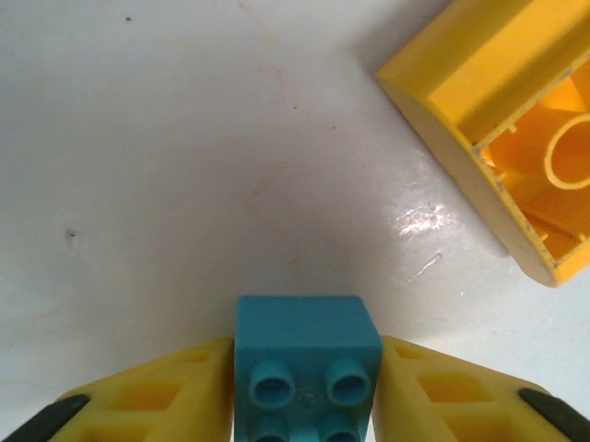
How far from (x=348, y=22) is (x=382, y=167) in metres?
0.031

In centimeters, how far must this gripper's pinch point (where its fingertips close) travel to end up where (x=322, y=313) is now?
1.6

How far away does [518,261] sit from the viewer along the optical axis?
0.086m

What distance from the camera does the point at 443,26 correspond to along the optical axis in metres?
0.064

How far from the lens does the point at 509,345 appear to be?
4.18 inches

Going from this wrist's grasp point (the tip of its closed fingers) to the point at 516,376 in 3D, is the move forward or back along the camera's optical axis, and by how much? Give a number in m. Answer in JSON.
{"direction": "forward", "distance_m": 0.018}

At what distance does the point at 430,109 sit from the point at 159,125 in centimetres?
5.2

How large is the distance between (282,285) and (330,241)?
16 mm

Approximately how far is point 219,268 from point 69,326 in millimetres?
40

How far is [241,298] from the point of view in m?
0.089

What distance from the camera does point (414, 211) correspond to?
0.285 ft

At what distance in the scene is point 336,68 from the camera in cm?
7.3

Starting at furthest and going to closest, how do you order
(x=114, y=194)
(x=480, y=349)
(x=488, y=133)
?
(x=480, y=349) > (x=114, y=194) > (x=488, y=133)

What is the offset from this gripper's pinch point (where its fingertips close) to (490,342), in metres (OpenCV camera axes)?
(0.055, 0.001, 0.011)

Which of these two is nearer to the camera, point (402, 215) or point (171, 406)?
point (171, 406)

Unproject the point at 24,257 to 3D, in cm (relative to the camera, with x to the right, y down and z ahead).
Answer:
(-6.1, 0.8, 8.1)

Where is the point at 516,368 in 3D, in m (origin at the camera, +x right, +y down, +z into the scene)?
(0.068, 0.046, 0.110)

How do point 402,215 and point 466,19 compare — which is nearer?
point 466,19

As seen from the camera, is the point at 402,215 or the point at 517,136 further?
the point at 402,215

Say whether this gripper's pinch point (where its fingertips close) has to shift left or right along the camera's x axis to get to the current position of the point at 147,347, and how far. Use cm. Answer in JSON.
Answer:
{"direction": "left", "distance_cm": 4.0}

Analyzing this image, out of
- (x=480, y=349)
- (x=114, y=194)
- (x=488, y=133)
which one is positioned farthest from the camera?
(x=480, y=349)

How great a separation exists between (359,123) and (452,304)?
5.6cm

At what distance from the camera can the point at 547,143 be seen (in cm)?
6.1

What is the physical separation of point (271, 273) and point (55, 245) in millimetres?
49

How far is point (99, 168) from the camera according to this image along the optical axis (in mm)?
76

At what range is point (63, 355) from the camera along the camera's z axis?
9.1 cm

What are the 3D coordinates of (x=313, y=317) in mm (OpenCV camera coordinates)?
(4, 23, 85)
